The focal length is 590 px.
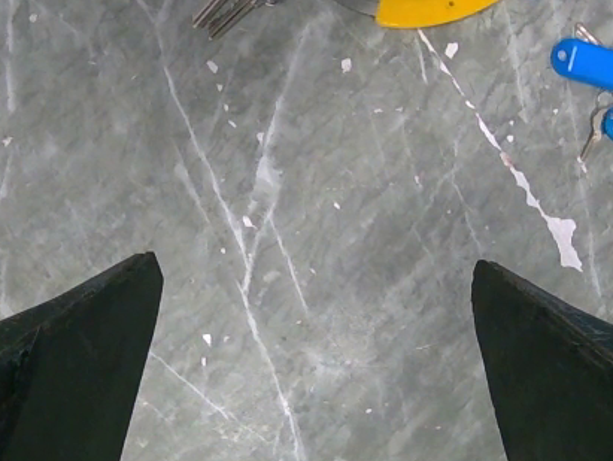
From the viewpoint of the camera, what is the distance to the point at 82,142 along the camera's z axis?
0.972 ft

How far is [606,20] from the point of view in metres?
0.321

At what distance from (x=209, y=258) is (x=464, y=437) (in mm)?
187

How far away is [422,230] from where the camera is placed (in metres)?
0.328

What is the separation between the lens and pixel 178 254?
0.312 m

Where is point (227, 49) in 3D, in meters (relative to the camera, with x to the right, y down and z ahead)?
(-0.041, -0.093, 0.298)

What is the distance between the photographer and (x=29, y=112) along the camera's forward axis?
0.291 meters

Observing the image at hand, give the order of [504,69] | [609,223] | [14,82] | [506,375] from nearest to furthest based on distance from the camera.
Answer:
[506,375] < [14,82] < [504,69] < [609,223]

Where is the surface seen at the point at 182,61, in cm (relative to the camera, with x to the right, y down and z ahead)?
(-6.3, -8.6, 29.6)

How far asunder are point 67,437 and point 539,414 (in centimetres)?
8.8

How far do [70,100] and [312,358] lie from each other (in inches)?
7.39

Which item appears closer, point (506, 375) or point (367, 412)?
point (506, 375)

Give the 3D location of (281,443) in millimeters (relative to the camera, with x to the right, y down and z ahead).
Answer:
(-14, 121, 339)

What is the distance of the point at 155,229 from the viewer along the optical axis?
30.9cm

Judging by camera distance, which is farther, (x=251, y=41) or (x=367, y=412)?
(x=367, y=412)

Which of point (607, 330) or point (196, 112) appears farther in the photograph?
point (196, 112)

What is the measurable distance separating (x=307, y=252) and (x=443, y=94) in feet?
0.375

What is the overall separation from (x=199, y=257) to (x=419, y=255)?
12.2cm

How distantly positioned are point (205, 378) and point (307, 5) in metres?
0.208

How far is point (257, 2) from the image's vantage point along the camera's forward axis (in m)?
0.295

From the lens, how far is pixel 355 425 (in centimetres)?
34.3

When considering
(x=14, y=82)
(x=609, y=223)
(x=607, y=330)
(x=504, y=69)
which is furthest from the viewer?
(x=609, y=223)

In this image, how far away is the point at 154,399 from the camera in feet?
1.064
